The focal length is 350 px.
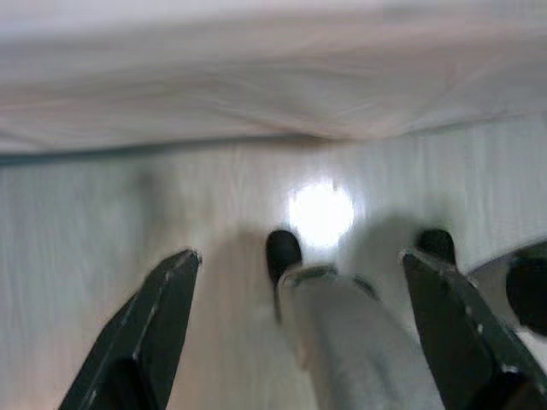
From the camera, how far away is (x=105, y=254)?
0.67 metres

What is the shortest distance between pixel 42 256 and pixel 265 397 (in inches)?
20.20

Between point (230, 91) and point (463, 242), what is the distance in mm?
567

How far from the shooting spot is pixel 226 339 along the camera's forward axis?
26.49 inches

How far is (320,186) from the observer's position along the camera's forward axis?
665mm

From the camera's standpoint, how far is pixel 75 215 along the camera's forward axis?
668 mm

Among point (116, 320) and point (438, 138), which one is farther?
point (438, 138)

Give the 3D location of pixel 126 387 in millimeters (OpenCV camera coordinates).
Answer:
(-30, 36, 68)

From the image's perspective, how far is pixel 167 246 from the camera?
0.67 metres

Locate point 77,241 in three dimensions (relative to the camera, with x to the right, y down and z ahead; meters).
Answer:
(-0.386, 0.070, 0.670)

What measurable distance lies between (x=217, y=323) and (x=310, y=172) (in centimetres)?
34.2

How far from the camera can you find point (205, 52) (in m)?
0.25

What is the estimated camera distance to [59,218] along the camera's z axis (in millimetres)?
668

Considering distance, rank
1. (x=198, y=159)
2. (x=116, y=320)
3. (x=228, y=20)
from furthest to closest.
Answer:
(x=198, y=159) > (x=228, y=20) > (x=116, y=320)

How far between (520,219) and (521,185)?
0.07 meters

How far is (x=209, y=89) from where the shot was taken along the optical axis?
0.31 m

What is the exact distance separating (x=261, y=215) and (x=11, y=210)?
0.48 metres

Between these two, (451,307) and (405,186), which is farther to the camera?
(405,186)

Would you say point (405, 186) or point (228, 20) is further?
point (405, 186)

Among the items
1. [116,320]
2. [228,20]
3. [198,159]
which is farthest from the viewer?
[198,159]

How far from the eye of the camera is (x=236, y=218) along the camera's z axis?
669 mm

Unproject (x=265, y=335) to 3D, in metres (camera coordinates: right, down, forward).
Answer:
(-0.021, 0.254, 0.675)

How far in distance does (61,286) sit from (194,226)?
0.931 feet
